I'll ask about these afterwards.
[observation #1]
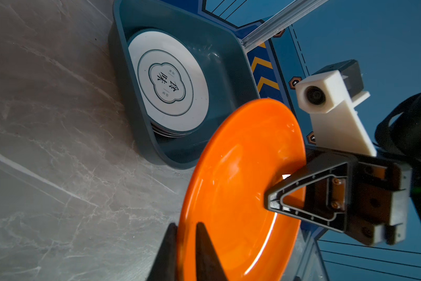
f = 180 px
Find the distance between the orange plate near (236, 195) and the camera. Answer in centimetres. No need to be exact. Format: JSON {"estimate_cm": 13}
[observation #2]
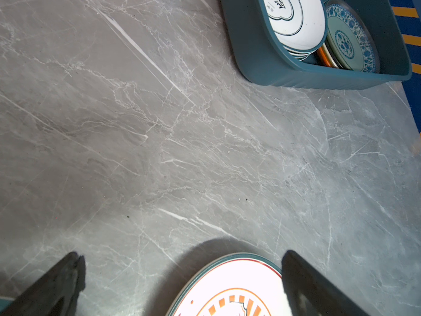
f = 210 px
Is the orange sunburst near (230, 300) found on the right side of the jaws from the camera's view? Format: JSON {"estimate": true}
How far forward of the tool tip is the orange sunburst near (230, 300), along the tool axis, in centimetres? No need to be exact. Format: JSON {"estimate_cm": 5}
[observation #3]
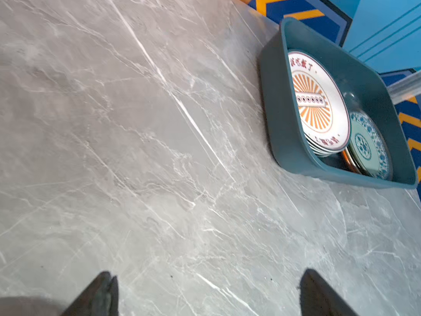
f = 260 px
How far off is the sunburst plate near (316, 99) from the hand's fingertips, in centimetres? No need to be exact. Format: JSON {"estimate_cm": 43}
